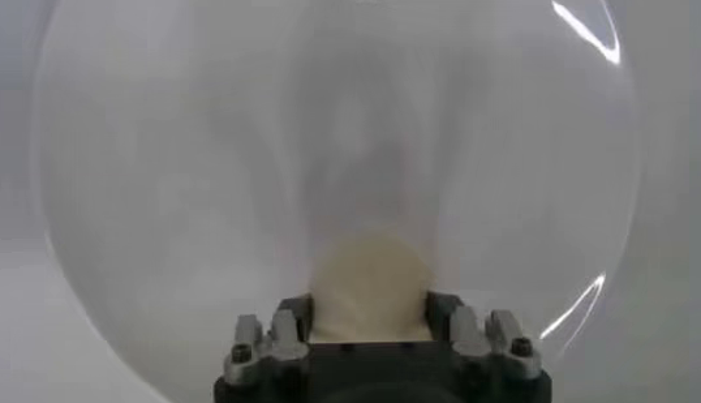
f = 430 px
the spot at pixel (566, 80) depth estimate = 0.251 m.
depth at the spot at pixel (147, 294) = 0.223 m.
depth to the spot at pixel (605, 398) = 0.270 m.
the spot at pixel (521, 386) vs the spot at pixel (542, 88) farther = The spot at pixel (542, 88).
